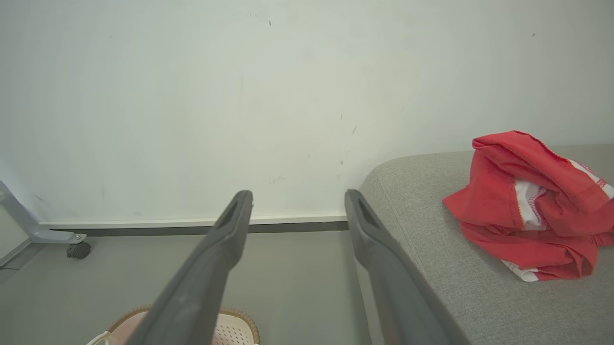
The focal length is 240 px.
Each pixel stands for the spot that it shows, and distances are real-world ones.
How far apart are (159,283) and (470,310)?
73.5 cm

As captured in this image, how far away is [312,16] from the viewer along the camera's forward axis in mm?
457

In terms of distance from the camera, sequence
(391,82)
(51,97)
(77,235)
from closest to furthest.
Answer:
(391,82)
(51,97)
(77,235)

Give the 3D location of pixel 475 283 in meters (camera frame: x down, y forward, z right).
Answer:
(0.097, 0.237, 0.173)

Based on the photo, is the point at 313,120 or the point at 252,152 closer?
the point at 313,120

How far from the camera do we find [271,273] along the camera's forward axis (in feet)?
2.170

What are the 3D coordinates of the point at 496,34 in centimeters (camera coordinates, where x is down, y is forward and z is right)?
(-31.4, 45.1, 37.8)

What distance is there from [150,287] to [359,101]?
76.0 centimetres

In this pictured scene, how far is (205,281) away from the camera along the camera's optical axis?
0.066 meters

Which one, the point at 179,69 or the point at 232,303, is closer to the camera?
the point at 179,69

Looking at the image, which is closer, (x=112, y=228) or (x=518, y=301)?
(x=518, y=301)

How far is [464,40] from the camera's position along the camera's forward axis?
0.461 metres

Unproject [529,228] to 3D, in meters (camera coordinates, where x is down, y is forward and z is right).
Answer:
(0.039, 0.227, 0.222)

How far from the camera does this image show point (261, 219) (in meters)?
0.751

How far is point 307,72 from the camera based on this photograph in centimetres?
51.4

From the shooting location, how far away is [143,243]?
0.810m

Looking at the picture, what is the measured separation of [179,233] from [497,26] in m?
1.025

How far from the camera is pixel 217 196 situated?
720mm

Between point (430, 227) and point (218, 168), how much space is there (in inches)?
22.01

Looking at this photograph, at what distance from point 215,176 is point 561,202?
0.693 m

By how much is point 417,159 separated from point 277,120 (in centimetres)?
33.2

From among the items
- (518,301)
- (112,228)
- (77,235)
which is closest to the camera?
(518,301)

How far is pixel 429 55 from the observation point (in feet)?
1.580
